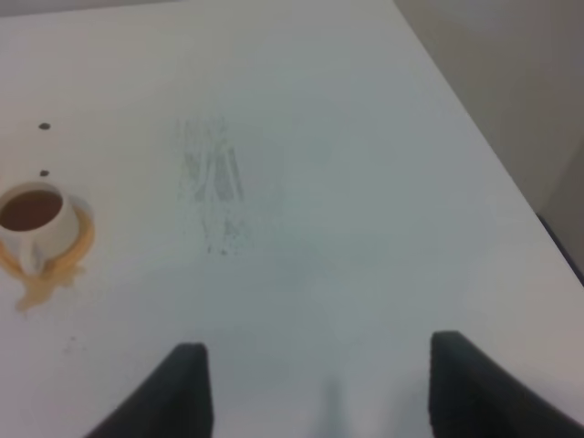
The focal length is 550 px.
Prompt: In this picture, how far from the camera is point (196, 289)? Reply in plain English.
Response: About 0.399 m from the camera.

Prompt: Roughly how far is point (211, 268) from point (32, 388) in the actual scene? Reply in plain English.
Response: Roughly 0.139 m in a straight line.

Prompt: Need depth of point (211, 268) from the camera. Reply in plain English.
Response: Around 0.412 m.

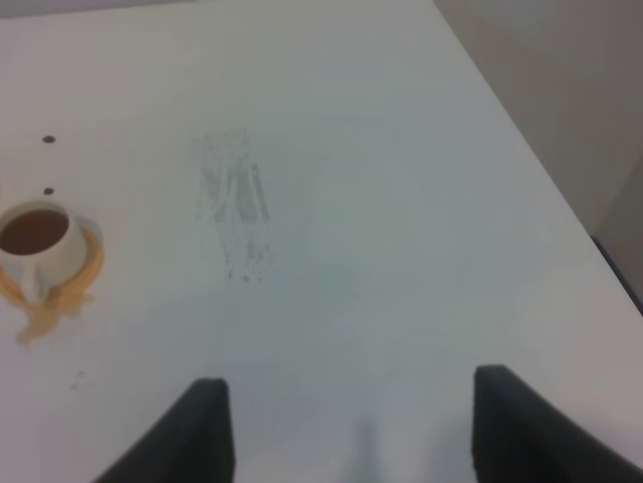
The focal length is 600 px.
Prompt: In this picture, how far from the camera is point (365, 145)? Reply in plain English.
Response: About 0.518 m from the camera.

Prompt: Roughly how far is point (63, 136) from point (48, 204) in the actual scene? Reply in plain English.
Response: Roughly 0.129 m in a straight line.

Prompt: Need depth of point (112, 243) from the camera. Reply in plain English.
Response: Around 0.440 m.

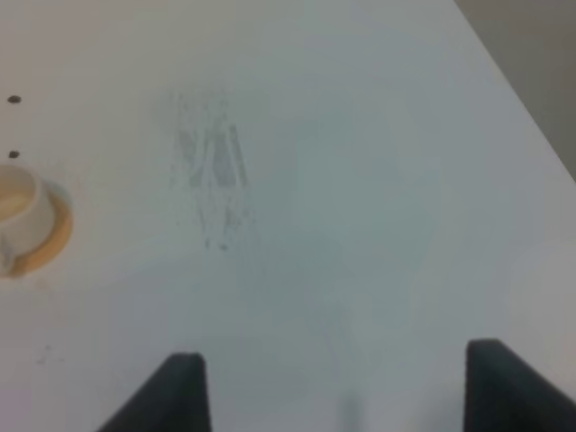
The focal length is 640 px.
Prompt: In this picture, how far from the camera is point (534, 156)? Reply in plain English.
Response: About 0.481 m from the camera.

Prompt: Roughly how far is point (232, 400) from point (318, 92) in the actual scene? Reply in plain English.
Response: Roughly 0.272 m in a straight line.

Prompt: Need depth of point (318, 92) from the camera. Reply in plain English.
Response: Around 0.527 m.

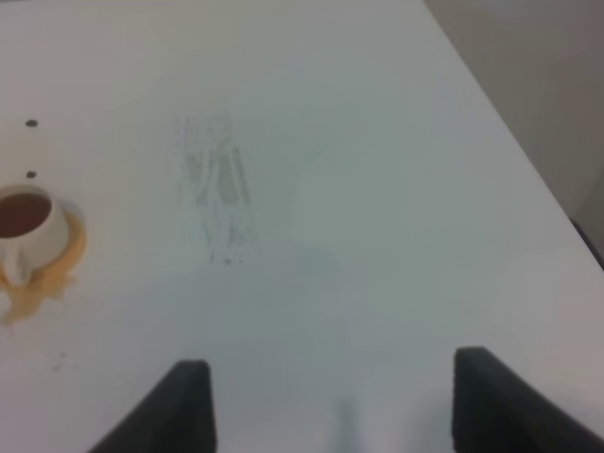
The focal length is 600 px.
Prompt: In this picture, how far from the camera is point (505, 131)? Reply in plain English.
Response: About 0.521 m from the camera.

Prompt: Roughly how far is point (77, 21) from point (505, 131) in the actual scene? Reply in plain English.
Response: Roughly 0.430 m in a straight line.

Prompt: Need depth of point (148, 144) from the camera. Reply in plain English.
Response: Around 0.499 m.

